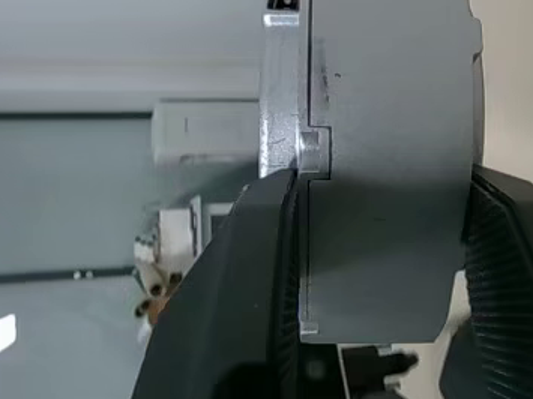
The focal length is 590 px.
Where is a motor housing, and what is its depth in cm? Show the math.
Location: (391, 104)
Endpoints: (261, 121), (482, 121)
Size in the image = 482 - 261 = 221 px
Real size ≈ 3.6 cm
Distance from the camera = focal length · real size / size in the image = 590 · 3.6 / 221 = 9.6 cm
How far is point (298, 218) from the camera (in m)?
0.09
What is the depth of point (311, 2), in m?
0.10
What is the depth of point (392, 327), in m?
0.10
